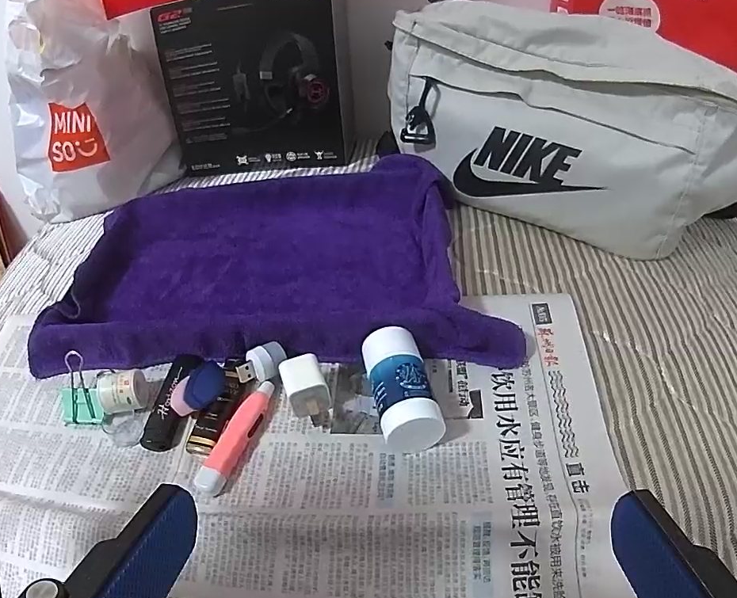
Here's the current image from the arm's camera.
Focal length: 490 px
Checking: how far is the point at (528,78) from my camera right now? 38.9 cm
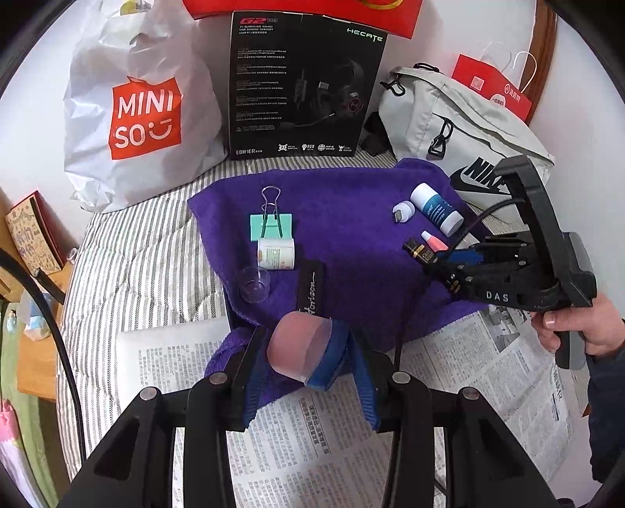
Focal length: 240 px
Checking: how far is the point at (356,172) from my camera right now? 28.3 cm
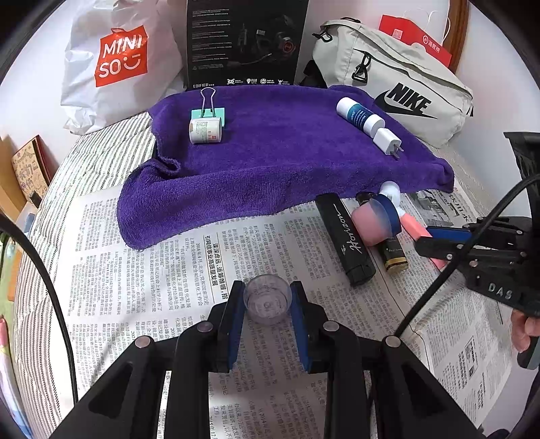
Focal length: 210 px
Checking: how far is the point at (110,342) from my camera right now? 9.3 cm
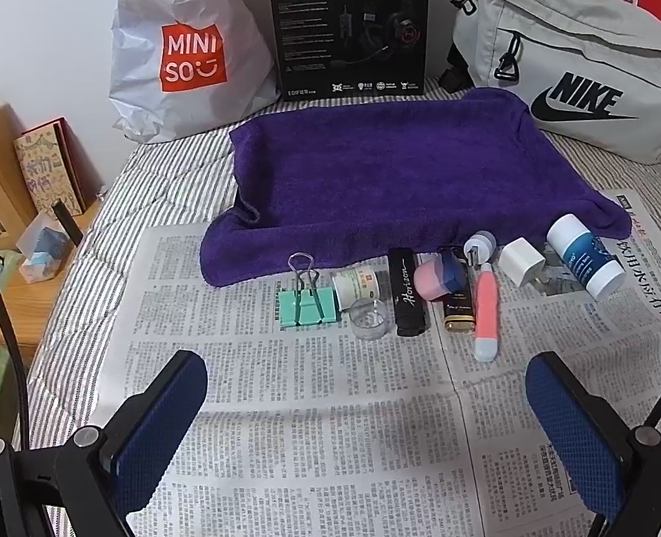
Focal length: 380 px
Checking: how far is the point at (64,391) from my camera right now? 25.8 cm
